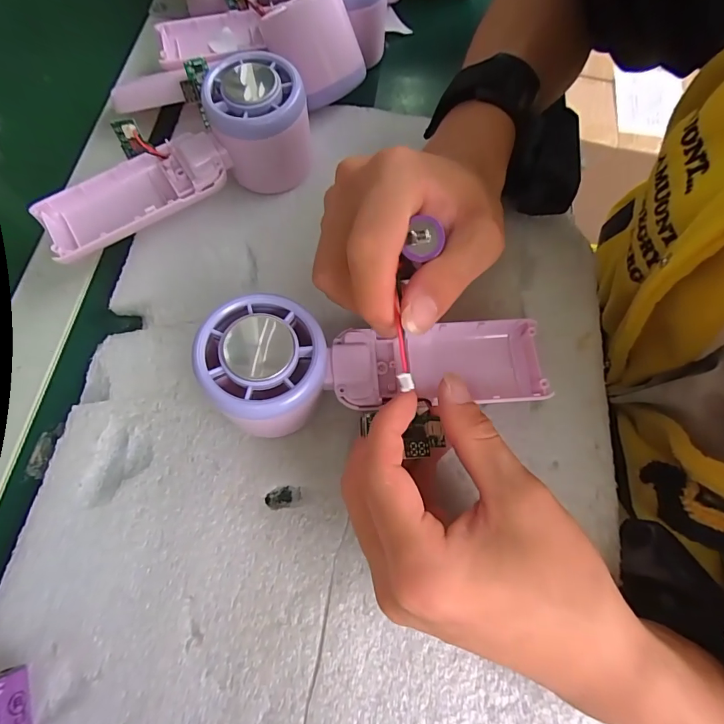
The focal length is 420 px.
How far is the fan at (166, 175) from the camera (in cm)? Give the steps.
Edges: (30, 209), (309, 117)
Real span ≈ 17.7 cm
Span in the image = √((309 - 30)² + (209 - 117)²) = 294 px
Depth = focal length · real span / span in the image = 420 · 17.7 / 294 = 25.3 cm
